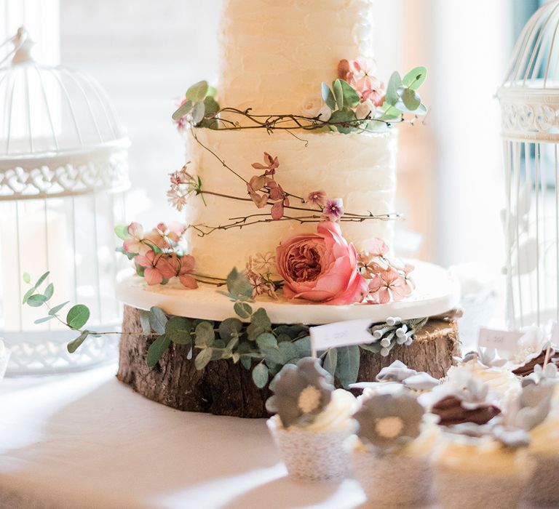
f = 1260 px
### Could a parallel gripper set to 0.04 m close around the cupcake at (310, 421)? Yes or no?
no

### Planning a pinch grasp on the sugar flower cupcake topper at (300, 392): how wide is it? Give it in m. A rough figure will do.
I'd estimate 0.05 m.

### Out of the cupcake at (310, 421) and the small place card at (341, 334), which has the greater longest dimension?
The cupcake comes out bigger.

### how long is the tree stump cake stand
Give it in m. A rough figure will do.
around 0.32 m

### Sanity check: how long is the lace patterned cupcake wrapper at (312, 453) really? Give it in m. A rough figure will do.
It's about 0.07 m long.

